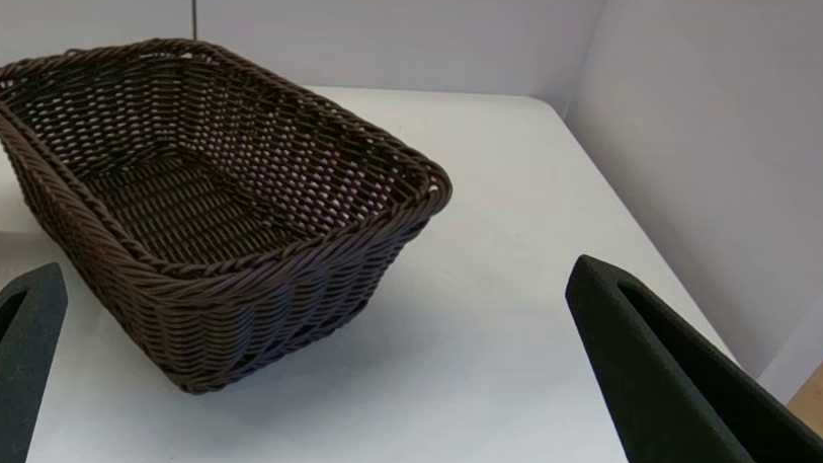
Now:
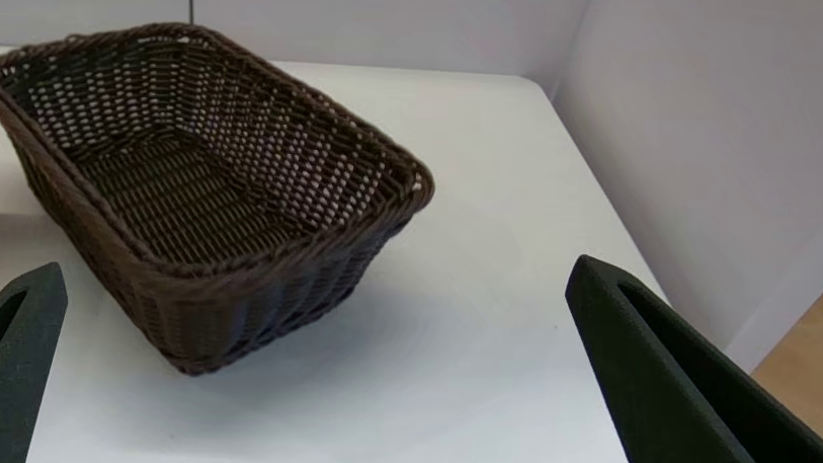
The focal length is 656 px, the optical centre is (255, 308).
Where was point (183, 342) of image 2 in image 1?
[185, 356]
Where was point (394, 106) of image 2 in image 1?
[402, 126]
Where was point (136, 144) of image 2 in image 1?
[137, 162]
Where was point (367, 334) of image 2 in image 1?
[383, 350]
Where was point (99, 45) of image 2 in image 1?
[99, 59]
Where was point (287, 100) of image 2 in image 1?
[294, 109]
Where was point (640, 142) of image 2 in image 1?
[660, 154]
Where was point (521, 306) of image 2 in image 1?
[547, 320]
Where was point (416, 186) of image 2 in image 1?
[432, 188]
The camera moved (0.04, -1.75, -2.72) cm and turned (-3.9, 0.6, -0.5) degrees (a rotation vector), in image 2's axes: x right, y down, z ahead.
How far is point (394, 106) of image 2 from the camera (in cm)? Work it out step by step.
In image 1: (402, 126)
Lens distortion: small
With the camera's turn undone = (402, 126) rotated by (3.9, -0.6, 0.5) degrees = (400, 79)
Parallax in y = 79 - 106 = -27 px
Pixels from centre = 79 - 308 = -229 px
Depth = (focal length × move down - pixels from centre × move ahead) / parallax = (656 × (-1.75) - (-229) × (-2.72)) / (-27) = (-1148 - 622.88) / (-27) = -1770.88 / (-27) = 65.6 cm
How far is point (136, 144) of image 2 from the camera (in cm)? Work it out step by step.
In image 1: (137, 162)
Lens distortion: small
With the camera's turn undone = (137, 162) rotated by (3.9, -0.6, 0.5) degrees = (129, 113)
Parallax in y = 113 - 144 = -31 px
Pixels from centre = 113 - 308 = -195 px
Depth = (focal length × move down - pixels from centre × move ahead) / parallax = (656 × (-1.75) - (-195) × (-2.72)) / (-31) = (-1148 - 530.4) / (-31) = -1678.4 / (-31) = 54.1 cm
